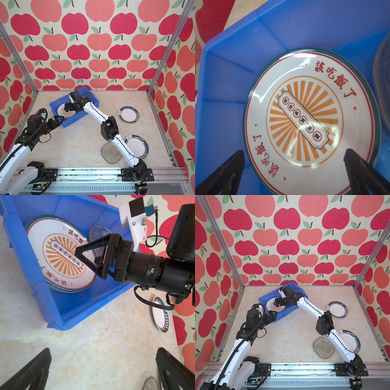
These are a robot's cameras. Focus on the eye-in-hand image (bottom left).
Tool tip up/down in camera frame to the sunburst plate seen at (58, 262): up
jaw tips to the sunburst plate seen at (58, 262) forward along the gripper's pointing direction: 8 inches
the sunburst plate seen at (58, 262) lateral offset from jaws: left by 4 inches
